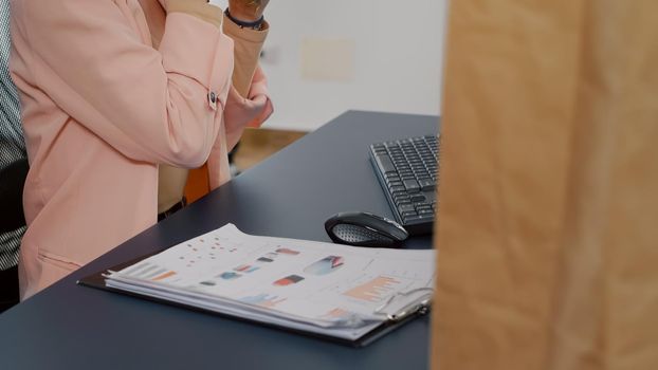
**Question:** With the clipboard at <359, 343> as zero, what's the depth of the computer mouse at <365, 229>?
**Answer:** 20 cm.

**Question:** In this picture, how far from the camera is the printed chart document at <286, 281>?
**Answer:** 120 cm.

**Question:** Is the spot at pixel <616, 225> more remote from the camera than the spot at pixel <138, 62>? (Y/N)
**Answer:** N.

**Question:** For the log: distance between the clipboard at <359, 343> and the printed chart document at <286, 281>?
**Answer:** 12 cm.

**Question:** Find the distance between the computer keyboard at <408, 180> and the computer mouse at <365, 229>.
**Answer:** 19 cm.

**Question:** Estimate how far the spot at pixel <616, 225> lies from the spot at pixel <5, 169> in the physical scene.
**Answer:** 99 cm.

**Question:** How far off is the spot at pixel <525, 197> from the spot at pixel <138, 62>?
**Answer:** 71 cm.

